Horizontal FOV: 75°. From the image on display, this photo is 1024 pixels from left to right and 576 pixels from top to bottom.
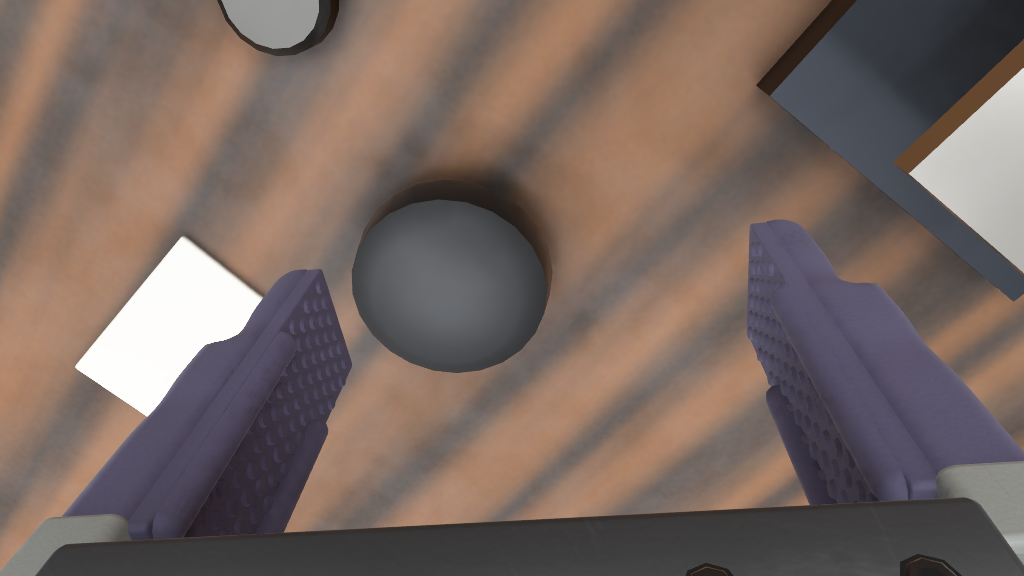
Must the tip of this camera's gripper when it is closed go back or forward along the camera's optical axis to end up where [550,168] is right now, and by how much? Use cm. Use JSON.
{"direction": "forward", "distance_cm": 10.6}

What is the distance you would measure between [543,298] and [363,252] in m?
0.070

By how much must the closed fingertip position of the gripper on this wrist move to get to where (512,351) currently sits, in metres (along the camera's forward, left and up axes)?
(0.112, 0.005, -0.023)

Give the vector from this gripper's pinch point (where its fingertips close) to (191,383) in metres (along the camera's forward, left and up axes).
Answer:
(-0.038, 0.061, -0.014)

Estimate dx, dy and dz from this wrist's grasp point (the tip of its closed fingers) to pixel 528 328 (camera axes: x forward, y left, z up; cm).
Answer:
(10.5, -0.1, -1.3)

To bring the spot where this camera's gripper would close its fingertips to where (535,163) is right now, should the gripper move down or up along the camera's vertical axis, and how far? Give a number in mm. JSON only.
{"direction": "up", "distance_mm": 51}

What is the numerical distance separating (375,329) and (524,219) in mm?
74

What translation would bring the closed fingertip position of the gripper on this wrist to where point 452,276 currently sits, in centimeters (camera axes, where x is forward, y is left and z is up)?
(9.1, 2.7, 0.7)

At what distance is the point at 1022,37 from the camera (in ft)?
0.691

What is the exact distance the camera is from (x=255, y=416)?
11.2 centimetres

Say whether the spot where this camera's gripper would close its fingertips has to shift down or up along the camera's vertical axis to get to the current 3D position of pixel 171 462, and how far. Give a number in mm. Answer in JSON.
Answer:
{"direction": "down", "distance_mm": 23}

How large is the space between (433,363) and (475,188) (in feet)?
0.237

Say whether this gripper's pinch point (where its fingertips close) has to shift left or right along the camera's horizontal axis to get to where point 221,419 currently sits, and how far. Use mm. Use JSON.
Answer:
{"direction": "left", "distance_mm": 52}

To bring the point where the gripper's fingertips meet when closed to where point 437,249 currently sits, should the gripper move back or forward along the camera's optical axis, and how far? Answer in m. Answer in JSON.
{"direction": "forward", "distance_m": 0.086}

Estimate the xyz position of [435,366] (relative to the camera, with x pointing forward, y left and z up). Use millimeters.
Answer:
(269, 31, -32)

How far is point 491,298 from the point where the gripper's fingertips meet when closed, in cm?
9.6

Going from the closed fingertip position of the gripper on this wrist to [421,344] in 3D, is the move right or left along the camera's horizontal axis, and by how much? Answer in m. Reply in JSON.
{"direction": "left", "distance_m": 0.041}

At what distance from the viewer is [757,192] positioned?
258 mm

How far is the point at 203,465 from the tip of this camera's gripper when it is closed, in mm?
79

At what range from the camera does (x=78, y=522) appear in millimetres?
87
